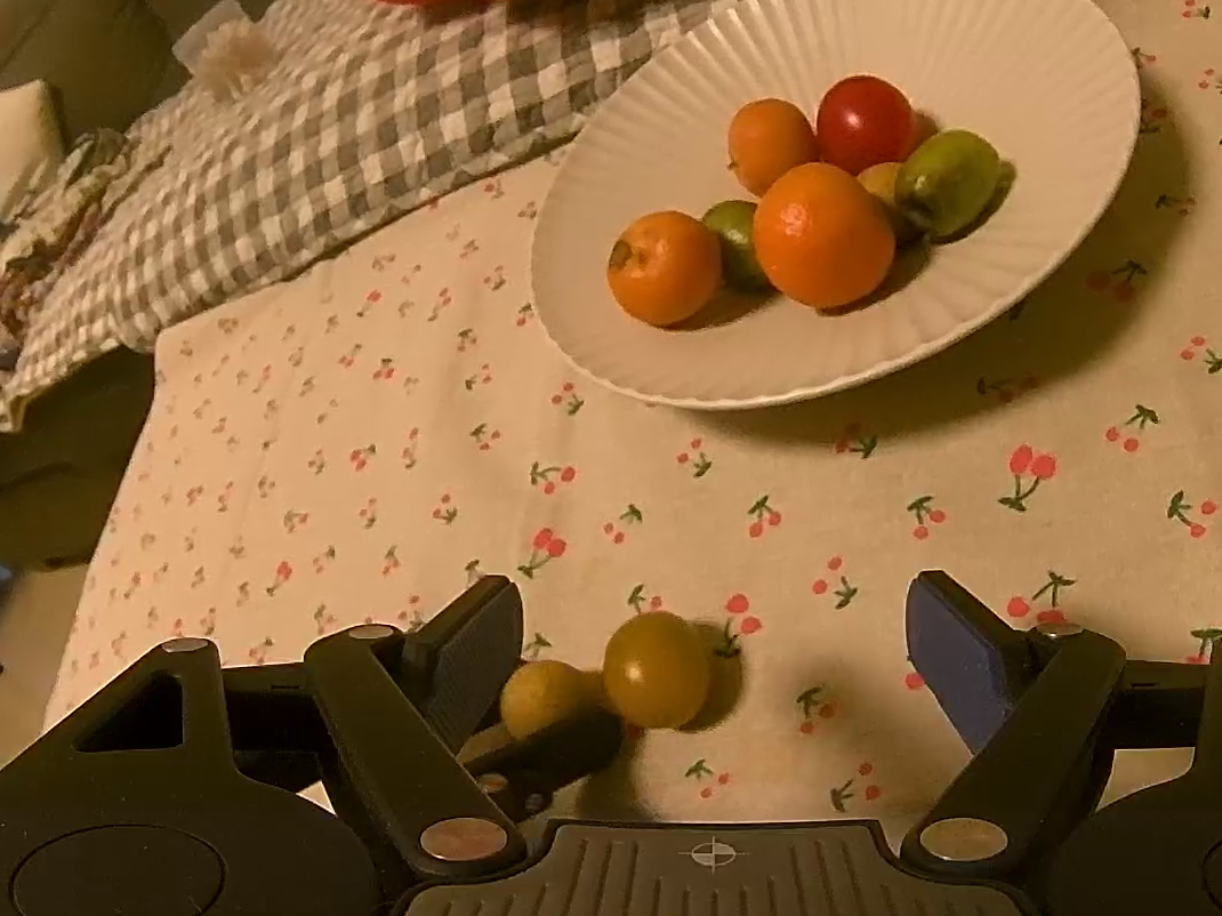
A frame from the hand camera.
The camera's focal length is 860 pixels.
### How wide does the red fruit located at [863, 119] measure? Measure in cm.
approx. 3.2 centimetres

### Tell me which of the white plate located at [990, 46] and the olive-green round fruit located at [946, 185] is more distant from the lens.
the white plate

